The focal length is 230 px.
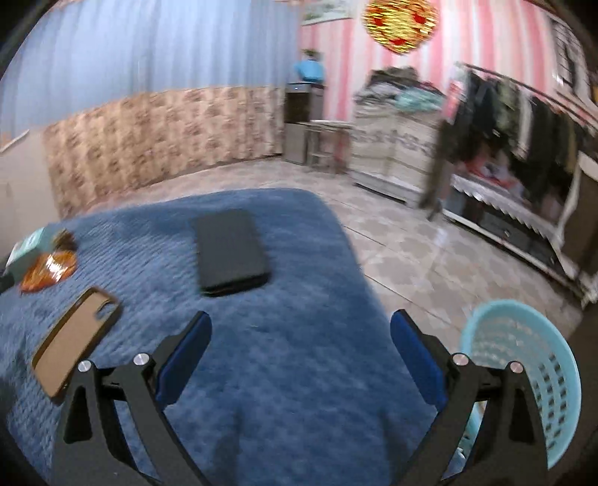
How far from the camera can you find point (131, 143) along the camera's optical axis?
162.2 cm

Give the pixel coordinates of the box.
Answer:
(30, 249)

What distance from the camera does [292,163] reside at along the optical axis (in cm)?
274.7

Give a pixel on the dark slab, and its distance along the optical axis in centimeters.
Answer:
(230, 258), 25.6 centimeters

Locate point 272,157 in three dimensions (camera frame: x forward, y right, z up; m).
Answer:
(2.923, -0.375, 1.179)

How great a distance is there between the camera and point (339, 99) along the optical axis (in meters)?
2.309

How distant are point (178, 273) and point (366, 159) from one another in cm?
198.5

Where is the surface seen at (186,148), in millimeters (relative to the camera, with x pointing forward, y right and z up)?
(2136, -1244, 1062)

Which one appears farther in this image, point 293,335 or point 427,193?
point 427,193

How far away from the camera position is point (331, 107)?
2429mm

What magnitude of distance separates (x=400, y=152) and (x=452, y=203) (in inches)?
23.97

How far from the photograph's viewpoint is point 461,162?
1.587m

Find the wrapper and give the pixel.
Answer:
(47, 273)

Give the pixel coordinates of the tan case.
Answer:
[75, 338]

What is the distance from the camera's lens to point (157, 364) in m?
0.062

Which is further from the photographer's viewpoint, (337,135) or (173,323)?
(337,135)

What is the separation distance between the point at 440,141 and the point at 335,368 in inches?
76.01

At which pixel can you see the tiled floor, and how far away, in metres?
(411, 254), 1.211 metres

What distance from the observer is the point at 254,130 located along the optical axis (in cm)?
256.1

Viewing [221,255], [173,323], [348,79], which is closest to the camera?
[173,323]

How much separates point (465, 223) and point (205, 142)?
8.915 feet

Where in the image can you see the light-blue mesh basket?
[542, 374]

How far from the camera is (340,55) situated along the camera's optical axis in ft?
6.572
